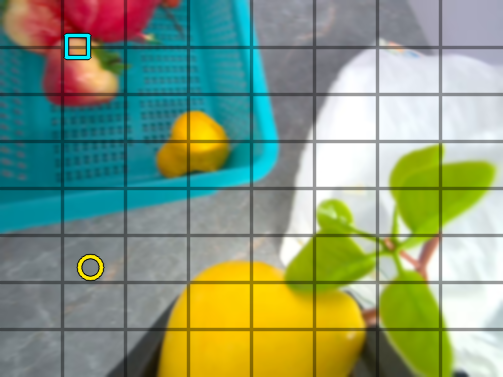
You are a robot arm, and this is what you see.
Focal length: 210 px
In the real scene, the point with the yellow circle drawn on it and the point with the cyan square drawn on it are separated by 8.4 inches, point to point.
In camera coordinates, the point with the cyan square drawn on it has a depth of 8.6 inches.
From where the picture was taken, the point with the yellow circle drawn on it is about 9.2 inches away.
